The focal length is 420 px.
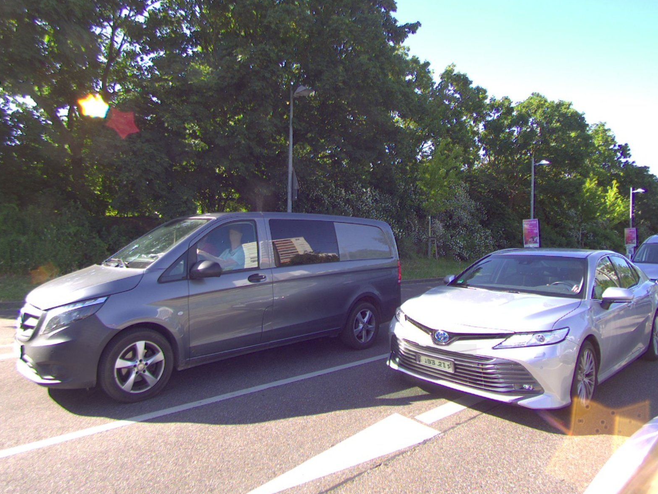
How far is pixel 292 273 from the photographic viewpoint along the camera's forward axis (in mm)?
5074

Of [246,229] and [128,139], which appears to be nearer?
[246,229]

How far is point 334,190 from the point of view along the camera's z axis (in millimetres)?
22923

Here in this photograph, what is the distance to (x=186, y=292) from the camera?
4165mm

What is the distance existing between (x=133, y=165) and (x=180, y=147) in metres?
1.70

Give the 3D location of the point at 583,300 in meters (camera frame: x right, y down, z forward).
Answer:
(2.40, 0.49, 4.19)

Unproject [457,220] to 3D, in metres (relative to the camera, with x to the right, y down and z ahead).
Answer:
(7.99, -1.62, 26.78)

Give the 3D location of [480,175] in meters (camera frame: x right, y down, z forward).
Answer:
(10.83, -4.92, 31.00)

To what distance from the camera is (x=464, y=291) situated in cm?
477

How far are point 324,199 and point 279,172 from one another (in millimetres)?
5437

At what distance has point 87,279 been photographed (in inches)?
151

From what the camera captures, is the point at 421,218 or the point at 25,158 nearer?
the point at 25,158

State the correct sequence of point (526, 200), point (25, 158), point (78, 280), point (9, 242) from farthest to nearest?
point (526, 200) > point (25, 158) > point (9, 242) > point (78, 280)

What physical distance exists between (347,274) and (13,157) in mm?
15233

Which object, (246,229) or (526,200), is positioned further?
(526,200)

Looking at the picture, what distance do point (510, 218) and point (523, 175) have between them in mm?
3429

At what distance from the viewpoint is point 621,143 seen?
163 feet

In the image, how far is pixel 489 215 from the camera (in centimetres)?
3260

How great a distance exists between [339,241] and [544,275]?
3.41 meters

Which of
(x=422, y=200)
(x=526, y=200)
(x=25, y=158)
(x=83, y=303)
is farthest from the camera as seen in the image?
(x=526, y=200)

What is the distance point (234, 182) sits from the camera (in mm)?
15567

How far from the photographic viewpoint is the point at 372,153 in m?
15.4

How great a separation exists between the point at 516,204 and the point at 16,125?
3443 cm
